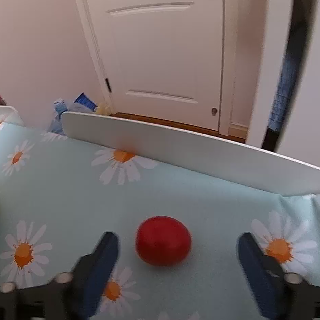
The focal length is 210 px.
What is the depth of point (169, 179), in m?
0.16
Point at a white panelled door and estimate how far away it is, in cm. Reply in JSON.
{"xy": [163, 40], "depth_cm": 86.8}
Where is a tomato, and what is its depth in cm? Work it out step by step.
Location: (163, 240)
Edge pixels: (135, 241), (191, 241)
Apparent size = 191 − 135 = 56 px
Actual size ≈ 3.3 cm
Depth = focal length × actual size ÷ apparent size = 210 × 3.3 ÷ 56 = 12.4 cm
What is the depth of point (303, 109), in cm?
15.6
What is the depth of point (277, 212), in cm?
13.8
